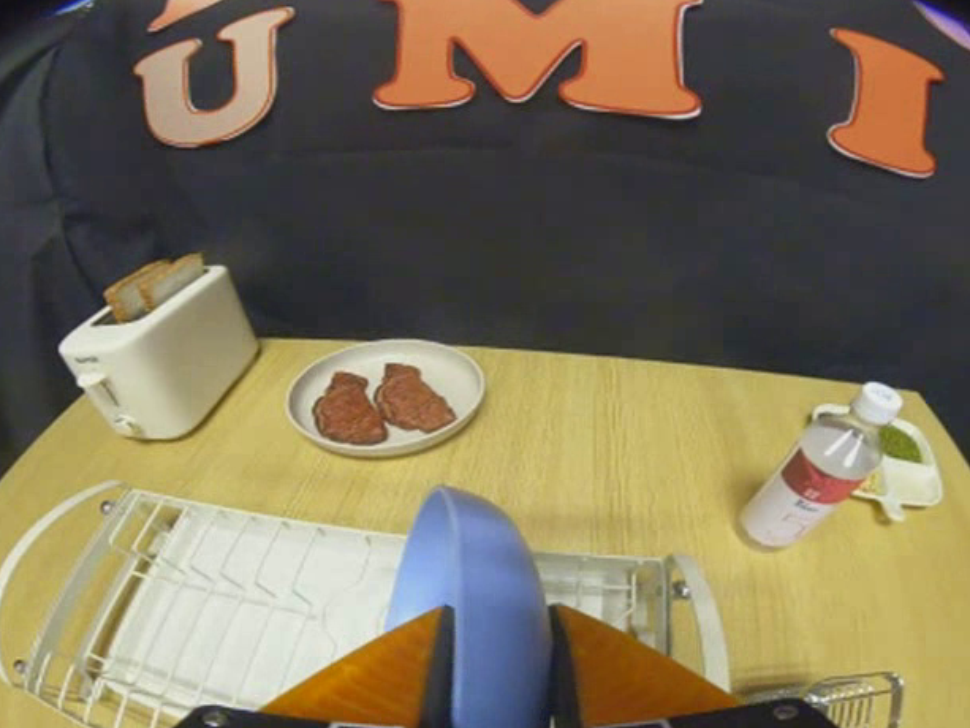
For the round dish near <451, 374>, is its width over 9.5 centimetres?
Yep
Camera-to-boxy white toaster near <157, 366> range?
39.9 centimetres
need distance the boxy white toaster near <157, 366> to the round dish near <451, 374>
28.9 centimetres
